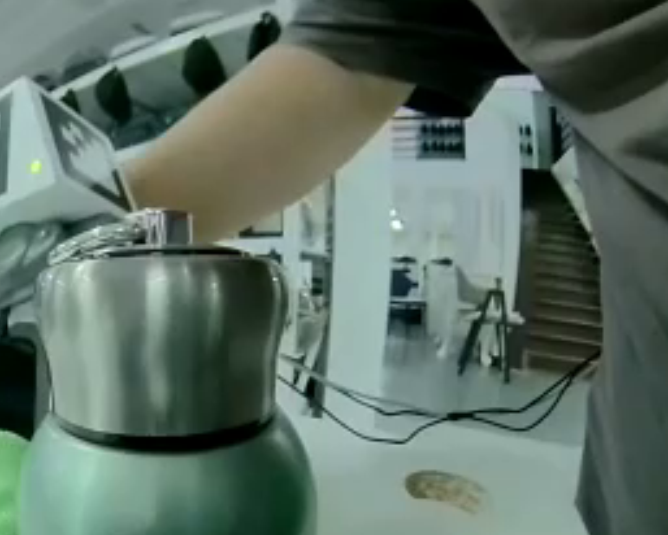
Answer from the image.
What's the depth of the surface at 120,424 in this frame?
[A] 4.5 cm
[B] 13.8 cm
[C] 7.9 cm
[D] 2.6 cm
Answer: [C] 7.9 cm
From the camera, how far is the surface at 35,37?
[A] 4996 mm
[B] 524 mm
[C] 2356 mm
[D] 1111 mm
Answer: [C] 2356 mm
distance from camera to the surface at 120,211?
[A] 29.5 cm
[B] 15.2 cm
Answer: [B] 15.2 cm
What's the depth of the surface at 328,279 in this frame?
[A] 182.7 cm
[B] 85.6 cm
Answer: [A] 182.7 cm
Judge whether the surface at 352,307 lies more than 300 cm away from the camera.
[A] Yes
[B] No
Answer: [B] No
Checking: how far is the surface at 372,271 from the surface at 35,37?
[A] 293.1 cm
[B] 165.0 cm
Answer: [A] 293.1 cm
